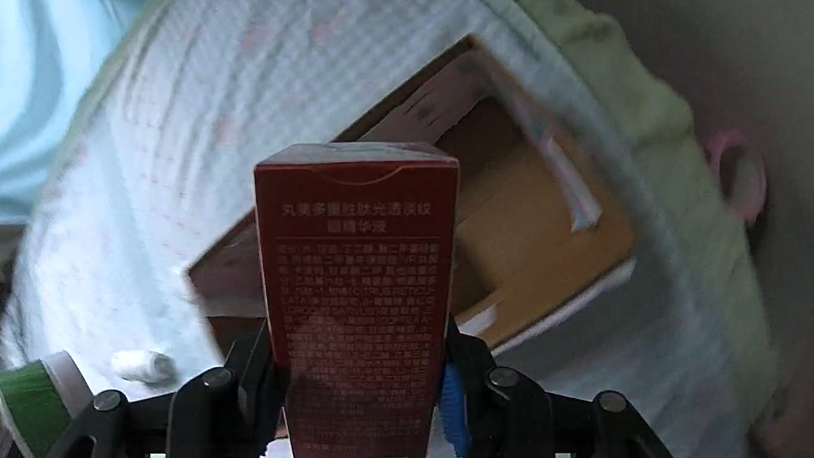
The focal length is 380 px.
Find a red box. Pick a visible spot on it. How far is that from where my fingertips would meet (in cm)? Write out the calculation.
Where the fingertips would meet: at (359, 309), depth ≈ 12.9 cm
Red box: at (354, 221), depth ≈ 7.4 cm
Forward = object depth - fingertip depth = 7.4 - 12.9 = -5.5 cm
Right of the fingertips ≈ -0.2 cm
Down from the fingertips ≈ -3.3 cm
Distance = sqrt(forward^2 + right^2 + down^2) = sqrt((-5.5)^2 + (-0.2)^2 + (-3.3)^2) = 6.4 cm
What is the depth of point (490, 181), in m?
0.29
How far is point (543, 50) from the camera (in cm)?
27.6
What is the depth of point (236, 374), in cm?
7.7
